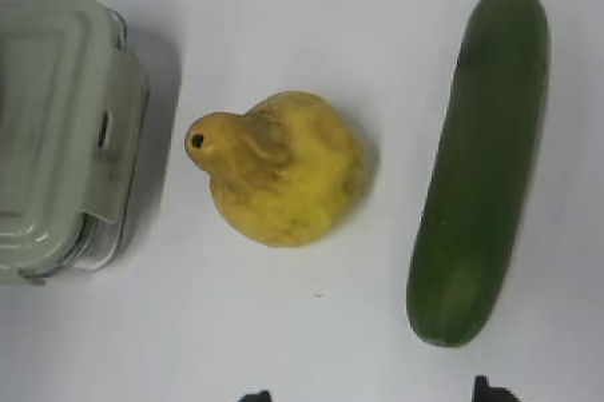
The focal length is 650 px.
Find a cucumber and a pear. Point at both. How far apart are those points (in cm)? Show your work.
Cucumber: at (477, 166), depth ≈ 28.6 cm
Pear: at (287, 166), depth ≈ 28.1 cm
Difference across the image ≈ 8.2 cm
Depth difference = 28.6 − 28.1 = 0.5 cm
Straight-line distance = √(difference across the image² + depth difference²) = √(8.2² + 0.5²) = 8.2 cm
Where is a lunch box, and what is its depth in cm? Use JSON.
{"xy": [34, 140], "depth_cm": 31.5}
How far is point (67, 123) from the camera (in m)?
0.313
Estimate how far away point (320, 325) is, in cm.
32.7
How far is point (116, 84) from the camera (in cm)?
32.4
